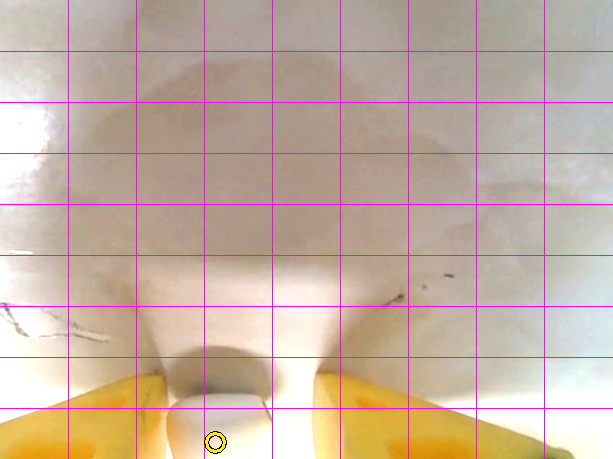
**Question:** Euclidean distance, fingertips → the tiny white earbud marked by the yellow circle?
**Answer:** About 0.8 cm

